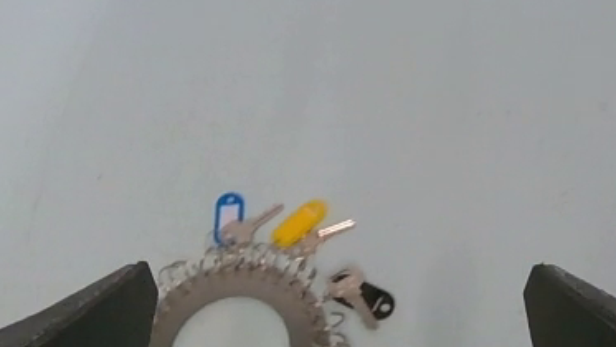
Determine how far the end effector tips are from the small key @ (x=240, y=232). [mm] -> about 364mm
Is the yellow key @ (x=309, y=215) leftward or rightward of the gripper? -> left
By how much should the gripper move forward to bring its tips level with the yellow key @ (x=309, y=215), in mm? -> about 228mm
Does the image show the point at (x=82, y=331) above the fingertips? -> no
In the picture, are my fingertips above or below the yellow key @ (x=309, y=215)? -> below
